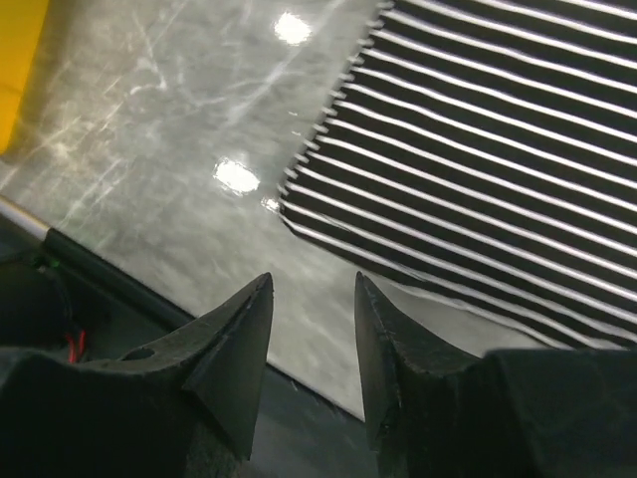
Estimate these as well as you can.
Input: What depth would a depth sensor at the camera report for point (57, 144)? Roughly is fine.
Output: ~25 cm.
Input: I'd like the distance from the camera to point (505, 220). Roughly is fine.
Output: ~20 cm.
Input: How far away does point (605, 220) sit from the point where this was shot? Roughly is fine.
Output: ~19 cm.
